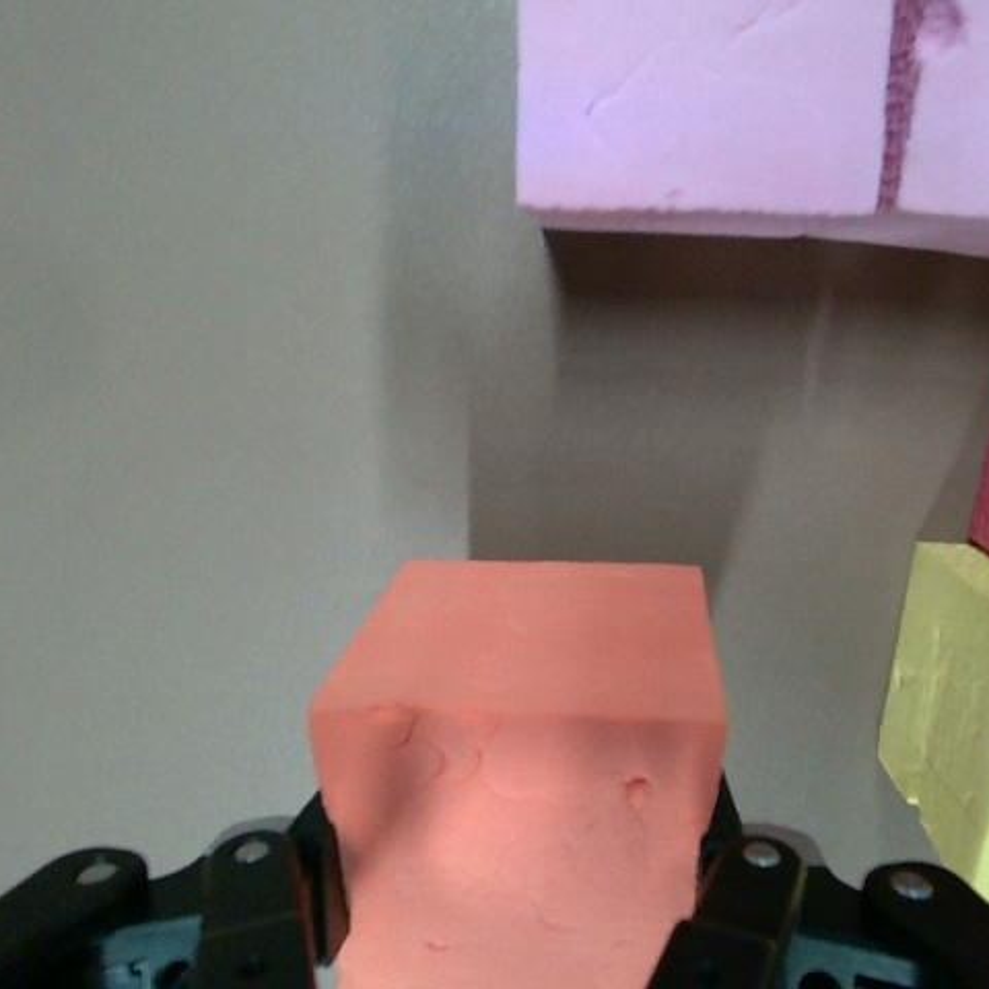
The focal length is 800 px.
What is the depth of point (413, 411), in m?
0.200
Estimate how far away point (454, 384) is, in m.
0.198
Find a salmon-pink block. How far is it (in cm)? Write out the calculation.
Location: (520, 722)
Edge pixels: (320, 775), (718, 775)
Apparent span = 718 - 320 = 398 px
Real span ≈ 6.0 cm
Depth = focal length × real span / apparent span = 800 × 6.0 / 398 = 12.1 cm
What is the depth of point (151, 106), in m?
0.182
